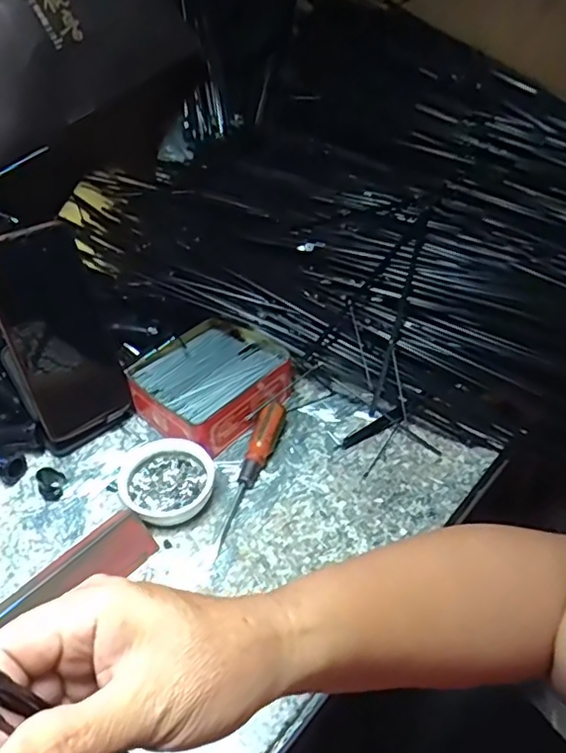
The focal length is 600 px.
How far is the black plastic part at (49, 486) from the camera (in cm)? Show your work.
Endpoints: (49, 467), (49, 502)
Physical span ≈ 2.8 cm
Apparent span = 502 - 467 = 35 px
Distance = focal length * physical span / apparent span = 600 * 2.8 / 35 = 48.0 cm
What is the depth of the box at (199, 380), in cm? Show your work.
Endpoints: (156, 431), (273, 339)
Physical span ≈ 13.4 cm
Apparent span = sqrt((273 - 156)^2 + (431 - 339)^2) = 149 px
Distance = focal length * physical span / apparent span = 600 * 13.4 / 149 = 54.0 cm
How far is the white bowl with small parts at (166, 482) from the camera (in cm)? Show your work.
Endpoints: (116, 482), (214, 482)
Physical span ≈ 7.8 cm
Apparent span = 214 - 116 = 98 px
Distance = focal length * physical span / apparent span = 600 * 7.8 / 98 = 47.8 cm
